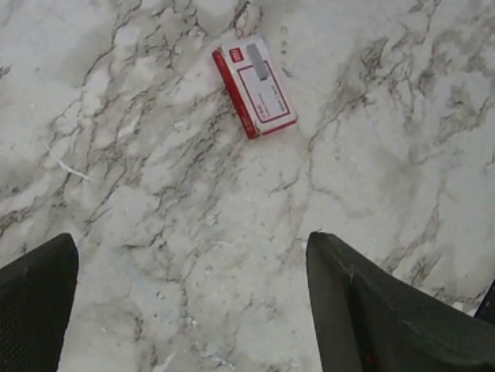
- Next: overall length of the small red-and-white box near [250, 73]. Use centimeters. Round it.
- 7 cm
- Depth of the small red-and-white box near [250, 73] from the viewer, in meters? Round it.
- 0.38 m
